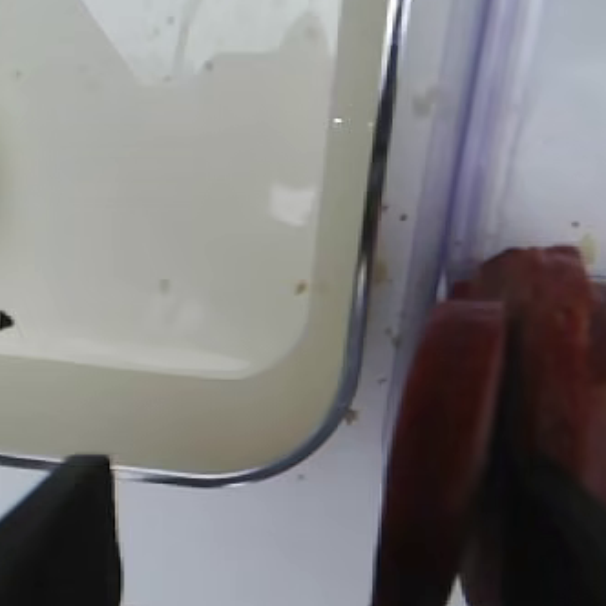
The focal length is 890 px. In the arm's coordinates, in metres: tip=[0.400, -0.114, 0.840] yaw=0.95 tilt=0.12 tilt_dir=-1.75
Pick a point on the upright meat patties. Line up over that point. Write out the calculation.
Upright meat patties: at (574, 420)
Spot straight below the gripper: (345, 323)
Error right in the image ≈ 0.035 m
Error up in the image ≈ 0.010 m (measured parallel to the ground, though from here the point appears below the landing spot)
Image right, in the arm's axes = (cos(yaw), sin(yaw)) = (cos(0.95), sin(0.95)) = (0.582, 0.813)
Image up, in the arm's axes = (-sin(yaw), cos(yaw)) = (-0.813, 0.582)
Move = error right × image right + error up × image up = 0.035 × (0.582, 0.813) + 0.010 × (-0.813, 0.582) = (0.012, 0.034) m
Target = tip + move = (0.400, -0.114) + (0.012, 0.034) = (0.412, -0.080) m
Length of the move = √(0.012² + 0.034²) = 0.036 m
Lined up before moving (within 0.02 m)? 0.036 ≥ 0.02, so no
